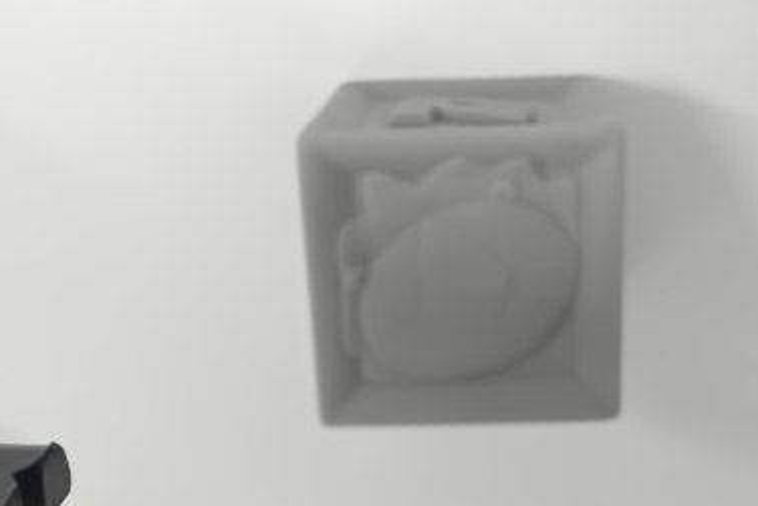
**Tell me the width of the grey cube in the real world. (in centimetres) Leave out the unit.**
5.3

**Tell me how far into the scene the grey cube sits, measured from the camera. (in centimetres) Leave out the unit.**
17.2

